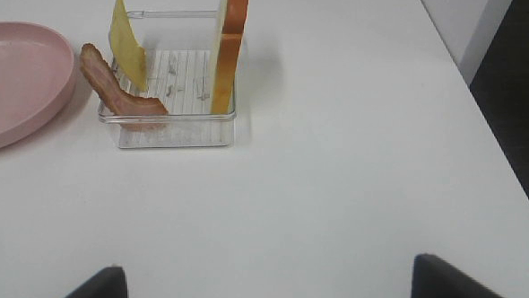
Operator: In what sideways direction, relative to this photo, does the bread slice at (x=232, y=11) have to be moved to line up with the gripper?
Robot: right
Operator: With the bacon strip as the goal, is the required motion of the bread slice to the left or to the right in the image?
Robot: left
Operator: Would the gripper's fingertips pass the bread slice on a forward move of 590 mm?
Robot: Yes
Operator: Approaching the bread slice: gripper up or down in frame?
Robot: up
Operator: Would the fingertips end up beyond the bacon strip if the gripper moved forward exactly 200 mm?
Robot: No
